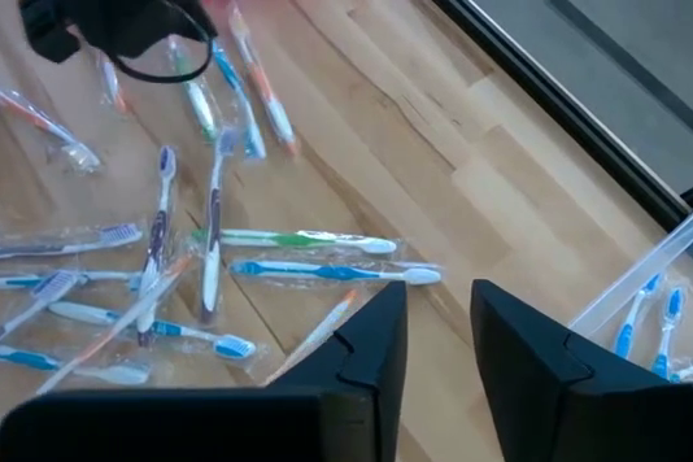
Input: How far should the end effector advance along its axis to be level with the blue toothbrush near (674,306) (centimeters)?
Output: Still 23.8 centimetres.
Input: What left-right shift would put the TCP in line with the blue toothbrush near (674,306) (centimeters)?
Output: 23.2 centimetres to the right to line up with the blue toothbrush near (674,306).
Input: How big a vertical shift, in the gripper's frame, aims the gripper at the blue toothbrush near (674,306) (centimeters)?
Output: Moving 14.4 centimetres down aligns it.
